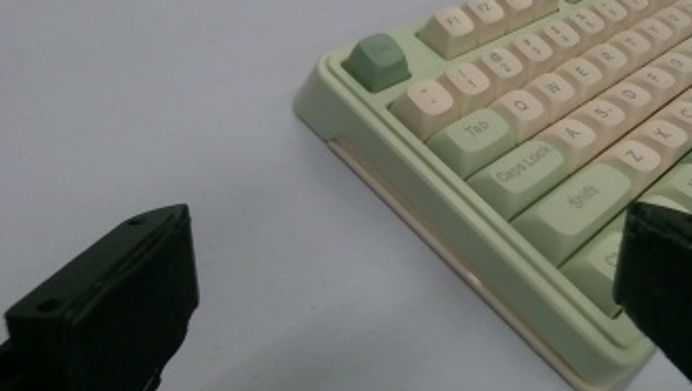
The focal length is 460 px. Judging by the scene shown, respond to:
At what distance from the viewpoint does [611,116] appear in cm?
15.9

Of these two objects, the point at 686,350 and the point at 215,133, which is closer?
the point at 686,350

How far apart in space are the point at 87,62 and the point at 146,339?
18.6 centimetres

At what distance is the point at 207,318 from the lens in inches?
5.36

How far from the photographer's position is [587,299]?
122mm

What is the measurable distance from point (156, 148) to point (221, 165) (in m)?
0.027

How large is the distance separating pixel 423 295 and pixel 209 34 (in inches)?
6.71

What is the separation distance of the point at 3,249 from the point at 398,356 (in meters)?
0.130

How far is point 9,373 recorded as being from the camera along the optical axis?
5.8 cm

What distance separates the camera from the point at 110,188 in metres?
0.165

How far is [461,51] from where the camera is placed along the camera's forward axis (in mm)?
181

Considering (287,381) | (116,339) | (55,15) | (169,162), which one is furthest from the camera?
(55,15)

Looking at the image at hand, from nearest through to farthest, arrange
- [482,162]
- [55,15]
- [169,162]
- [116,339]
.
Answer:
[116,339] → [482,162] → [169,162] → [55,15]

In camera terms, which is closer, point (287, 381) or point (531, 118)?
point (287, 381)

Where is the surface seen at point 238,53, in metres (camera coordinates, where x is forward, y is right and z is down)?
(0.222, -0.052, -0.069)

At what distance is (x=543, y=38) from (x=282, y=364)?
0.524ft

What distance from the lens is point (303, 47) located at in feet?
0.748

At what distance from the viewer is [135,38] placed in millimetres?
226

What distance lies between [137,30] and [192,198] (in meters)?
0.117

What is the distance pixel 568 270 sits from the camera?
0.126m

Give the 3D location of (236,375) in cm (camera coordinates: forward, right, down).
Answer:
(12.6, -3.0, 4.9)

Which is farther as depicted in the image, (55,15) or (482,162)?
(55,15)

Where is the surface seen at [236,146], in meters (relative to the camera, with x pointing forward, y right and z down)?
(0.183, -0.044, -0.020)
